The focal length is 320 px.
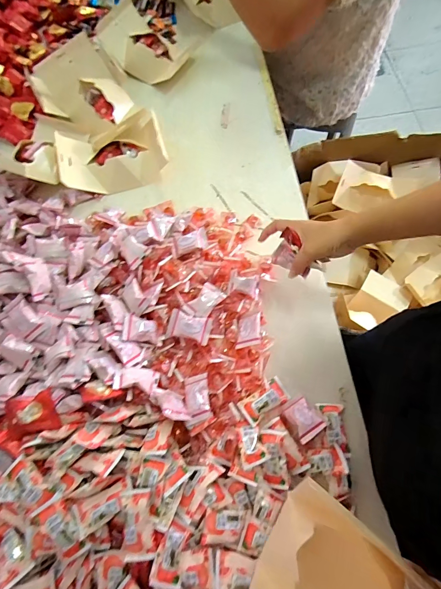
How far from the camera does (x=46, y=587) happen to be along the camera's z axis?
15.42 inches

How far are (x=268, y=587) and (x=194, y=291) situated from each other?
1.218ft

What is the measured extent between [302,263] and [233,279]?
11.9 centimetres

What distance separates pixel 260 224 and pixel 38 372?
0.44 meters

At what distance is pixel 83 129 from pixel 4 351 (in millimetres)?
473

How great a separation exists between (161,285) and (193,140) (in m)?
0.33

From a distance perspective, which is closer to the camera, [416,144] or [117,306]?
[117,306]

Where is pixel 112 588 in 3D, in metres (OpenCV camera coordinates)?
(-0.129, 0.350, 0.384)

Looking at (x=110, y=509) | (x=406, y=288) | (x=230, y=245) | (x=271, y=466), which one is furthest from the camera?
(x=406, y=288)

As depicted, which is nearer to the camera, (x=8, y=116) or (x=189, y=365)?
(x=189, y=365)

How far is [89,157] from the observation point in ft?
2.16

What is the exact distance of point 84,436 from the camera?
0.41 meters

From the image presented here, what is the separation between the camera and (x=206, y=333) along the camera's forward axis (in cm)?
49.5

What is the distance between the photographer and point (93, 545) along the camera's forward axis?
1.337ft

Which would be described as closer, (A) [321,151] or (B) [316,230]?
(B) [316,230]

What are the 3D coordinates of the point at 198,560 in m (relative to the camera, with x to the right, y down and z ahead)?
(-0.026, 0.320, 0.388)

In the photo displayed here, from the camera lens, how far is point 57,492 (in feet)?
1.34

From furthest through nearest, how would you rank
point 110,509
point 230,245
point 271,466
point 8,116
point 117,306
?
point 8,116 > point 230,245 > point 117,306 > point 271,466 > point 110,509

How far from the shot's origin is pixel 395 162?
0.98 metres

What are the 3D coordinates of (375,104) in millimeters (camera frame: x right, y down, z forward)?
(758, -931, 1580)

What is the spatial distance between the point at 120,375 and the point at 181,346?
10.5cm

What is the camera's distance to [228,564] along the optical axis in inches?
15.19

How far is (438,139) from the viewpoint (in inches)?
34.94
